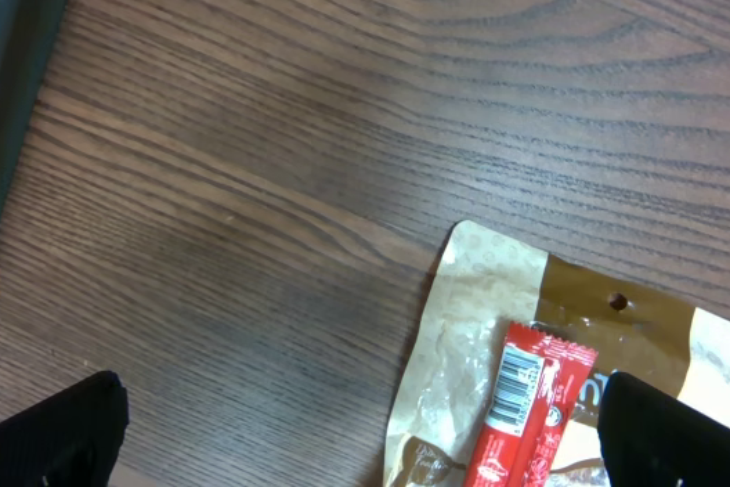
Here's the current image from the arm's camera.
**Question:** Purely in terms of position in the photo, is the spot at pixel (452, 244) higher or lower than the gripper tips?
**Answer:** higher

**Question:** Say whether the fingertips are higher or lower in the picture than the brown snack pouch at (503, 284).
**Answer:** lower

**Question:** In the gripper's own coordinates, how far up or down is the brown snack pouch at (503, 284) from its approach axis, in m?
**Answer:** down 0.030

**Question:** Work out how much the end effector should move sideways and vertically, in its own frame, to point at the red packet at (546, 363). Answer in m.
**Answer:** right 0.073, down 0.046

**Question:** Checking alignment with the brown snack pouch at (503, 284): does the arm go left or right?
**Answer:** right

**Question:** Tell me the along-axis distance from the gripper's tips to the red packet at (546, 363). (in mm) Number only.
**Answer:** 63

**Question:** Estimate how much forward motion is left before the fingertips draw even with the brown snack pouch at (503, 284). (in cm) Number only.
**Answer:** 9.4

